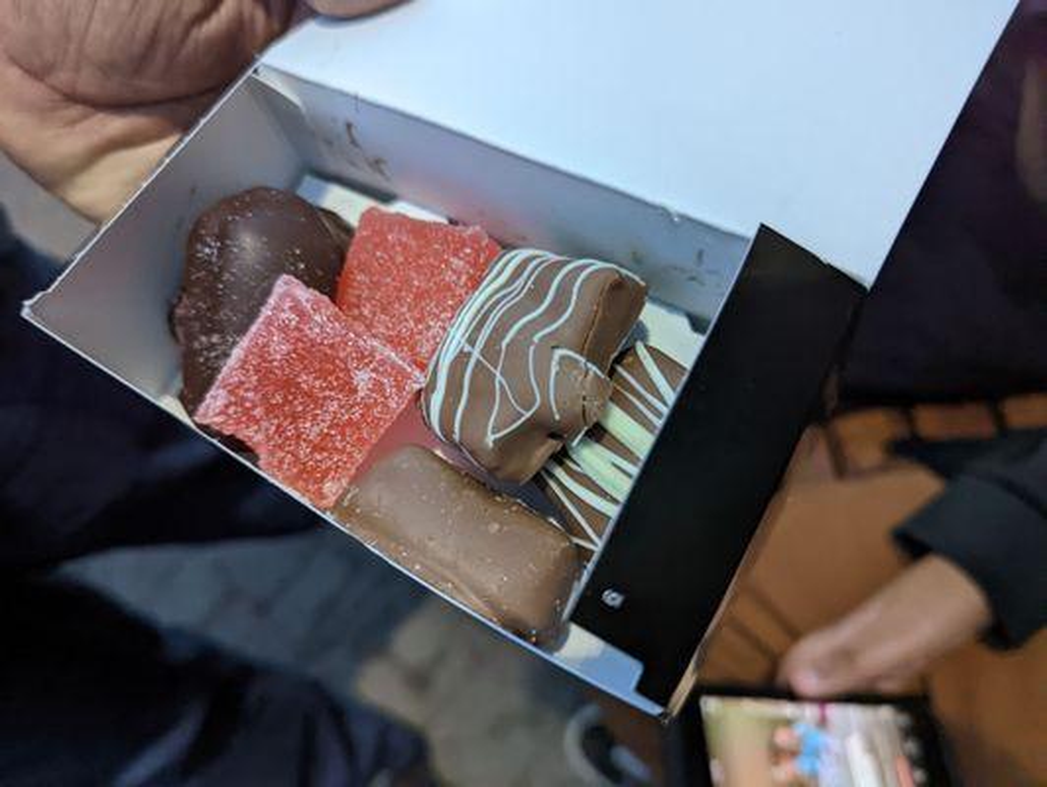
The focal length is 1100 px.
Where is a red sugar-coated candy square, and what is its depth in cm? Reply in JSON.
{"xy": [307, 392], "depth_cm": 18.8}
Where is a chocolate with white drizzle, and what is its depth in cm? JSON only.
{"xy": [530, 359], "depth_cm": 17.3}
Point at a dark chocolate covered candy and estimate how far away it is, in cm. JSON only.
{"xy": [465, 540], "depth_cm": 17.6}
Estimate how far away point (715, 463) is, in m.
0.154
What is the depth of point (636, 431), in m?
0.180
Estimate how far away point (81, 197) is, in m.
0.220
